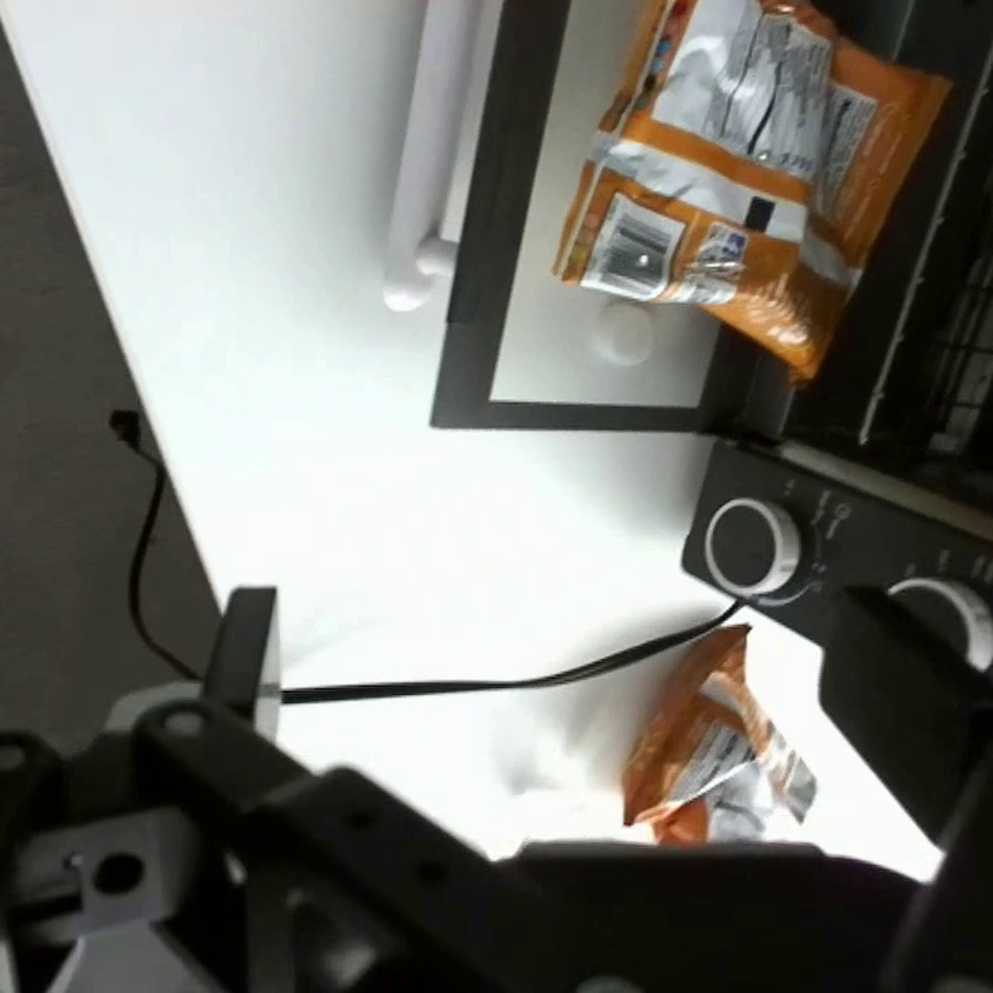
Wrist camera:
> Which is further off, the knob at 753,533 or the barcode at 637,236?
That's the knob.
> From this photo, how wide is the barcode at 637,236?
I'd put it at 0.03 m.
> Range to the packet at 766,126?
0.37 m, roughly.
